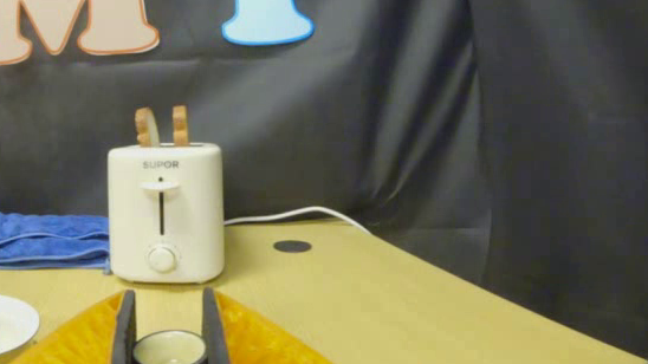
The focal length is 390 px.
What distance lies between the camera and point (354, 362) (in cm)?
28.9

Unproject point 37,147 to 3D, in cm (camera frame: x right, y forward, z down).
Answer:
(-56.6, 59.4, -7.0)

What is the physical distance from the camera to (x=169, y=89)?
66.5cm

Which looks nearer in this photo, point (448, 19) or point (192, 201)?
point (192, 201)

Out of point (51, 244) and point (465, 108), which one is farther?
point (465, 108)

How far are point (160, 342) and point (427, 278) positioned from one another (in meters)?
0.42

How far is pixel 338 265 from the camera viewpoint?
1.741 ft

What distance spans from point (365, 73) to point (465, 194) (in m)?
0.40

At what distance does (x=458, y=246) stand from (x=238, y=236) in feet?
1.81

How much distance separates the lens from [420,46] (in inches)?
30.92

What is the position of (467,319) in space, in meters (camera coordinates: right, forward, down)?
(0.164, 0.358, 0.159)

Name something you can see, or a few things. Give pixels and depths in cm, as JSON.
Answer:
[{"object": "white toaster", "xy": [166, 210], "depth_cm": 39.2}, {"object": "small teacup lid", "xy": [169, 353], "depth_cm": 11.3}, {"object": "wooden table", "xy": [421, 332], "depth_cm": 33.8}, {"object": "folded blue towel", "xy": [5, 239], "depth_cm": 38.8}]

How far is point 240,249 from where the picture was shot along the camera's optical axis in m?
0.58

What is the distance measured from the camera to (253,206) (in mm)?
746

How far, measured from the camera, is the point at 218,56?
685mm

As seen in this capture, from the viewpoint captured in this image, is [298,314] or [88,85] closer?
[298,314]

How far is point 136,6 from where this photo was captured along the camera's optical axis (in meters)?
0.60

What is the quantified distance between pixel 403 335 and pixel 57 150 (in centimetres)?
70.7
